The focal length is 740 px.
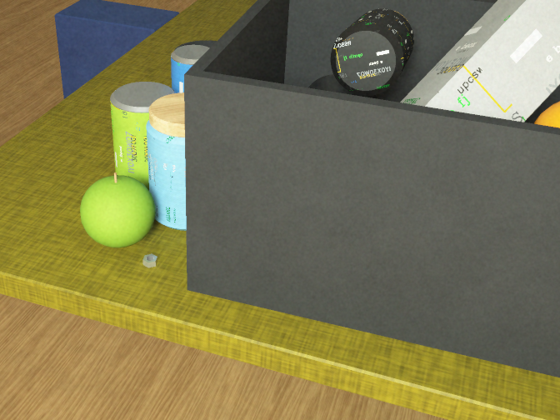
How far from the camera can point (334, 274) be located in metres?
0.640

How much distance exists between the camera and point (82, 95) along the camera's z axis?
40.90 inches

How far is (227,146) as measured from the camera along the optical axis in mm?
600

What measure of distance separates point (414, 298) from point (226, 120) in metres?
0.219

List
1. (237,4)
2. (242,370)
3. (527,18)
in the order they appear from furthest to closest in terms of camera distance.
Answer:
(242,370) > (237,4) > (527,18)

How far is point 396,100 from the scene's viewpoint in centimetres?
85.1

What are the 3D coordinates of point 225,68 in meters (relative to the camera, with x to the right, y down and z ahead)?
(-0.048, -0.123, 0.639)

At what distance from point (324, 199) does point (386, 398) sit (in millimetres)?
180

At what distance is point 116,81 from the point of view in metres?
1.085

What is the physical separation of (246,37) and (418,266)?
26.3cm

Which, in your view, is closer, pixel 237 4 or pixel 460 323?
pixel 460 323

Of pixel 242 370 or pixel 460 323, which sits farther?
pixel 242 370

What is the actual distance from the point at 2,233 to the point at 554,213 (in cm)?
53.1

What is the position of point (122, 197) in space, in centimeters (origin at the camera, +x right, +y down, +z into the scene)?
(-15.2, -1.3, 70.7)

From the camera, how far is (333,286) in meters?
0.647

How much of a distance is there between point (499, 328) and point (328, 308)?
14.5 centimetres

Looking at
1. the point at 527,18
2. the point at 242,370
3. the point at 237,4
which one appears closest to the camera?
the point at 527,18

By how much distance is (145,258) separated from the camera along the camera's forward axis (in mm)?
722

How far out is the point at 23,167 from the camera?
34.06 inches

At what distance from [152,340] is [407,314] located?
1232 millimetres

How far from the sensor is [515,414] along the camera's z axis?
1.962 ft

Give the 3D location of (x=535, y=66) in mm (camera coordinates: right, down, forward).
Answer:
(206, -116, 603)
